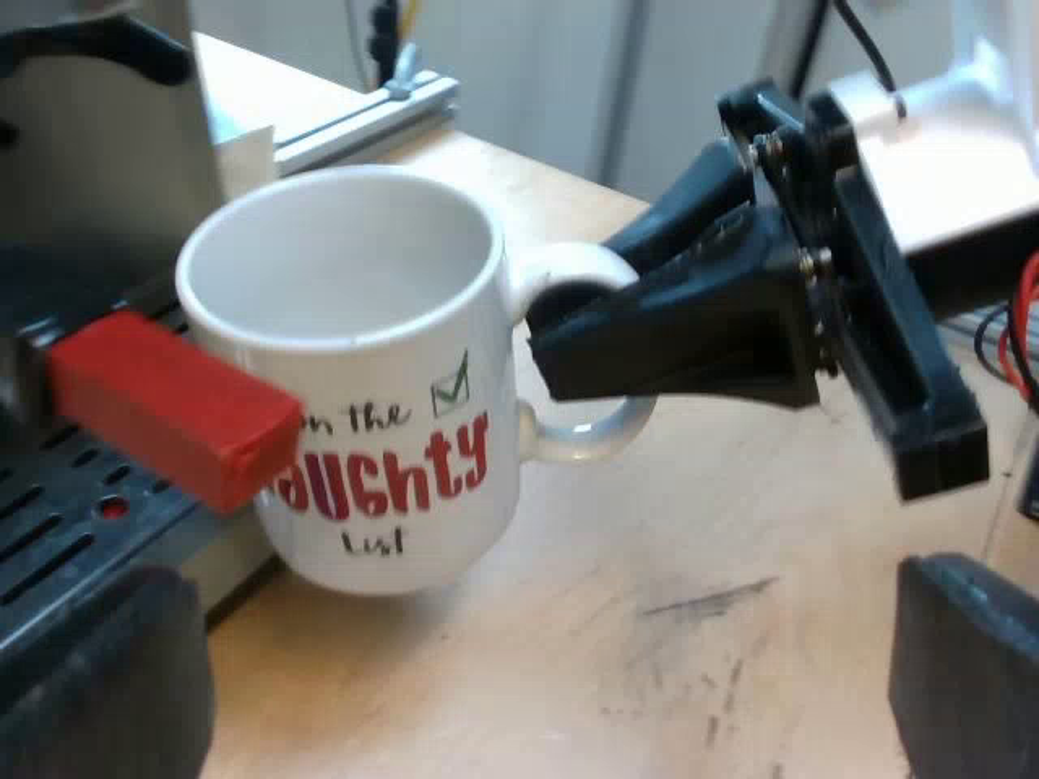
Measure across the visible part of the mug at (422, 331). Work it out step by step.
Physical span ≈ 11.4 cm
Opposite edges: (362, 166), (498, 536)
Apparent span = √((498 - 362)² + (536 - 166)²) = 394 px
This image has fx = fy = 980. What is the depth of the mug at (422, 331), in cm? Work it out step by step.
Distance = focal length × physical span / apparent span = 980 × 11.4 / 394 = 28.4 cm
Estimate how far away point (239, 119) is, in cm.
53.6
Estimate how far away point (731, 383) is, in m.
0.26
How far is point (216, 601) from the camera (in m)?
0.36
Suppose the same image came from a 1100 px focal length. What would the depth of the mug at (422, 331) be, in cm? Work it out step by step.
Distance = focal length × physical span / apparent span = 1100 × 11.4 / 394 = 31.8 cm
